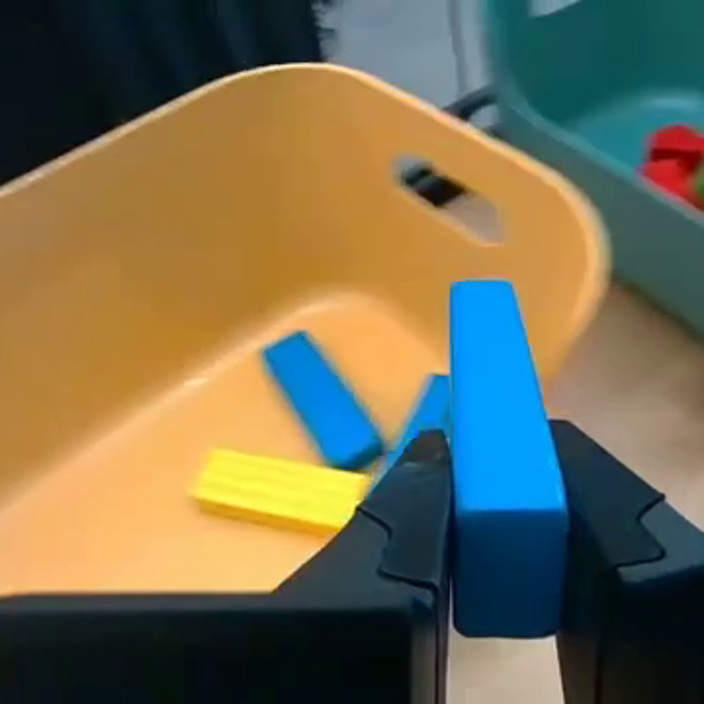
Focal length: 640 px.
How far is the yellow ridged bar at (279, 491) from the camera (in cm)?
25.8
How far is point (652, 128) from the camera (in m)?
0.40
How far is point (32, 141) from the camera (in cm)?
114.4
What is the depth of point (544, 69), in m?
0.36
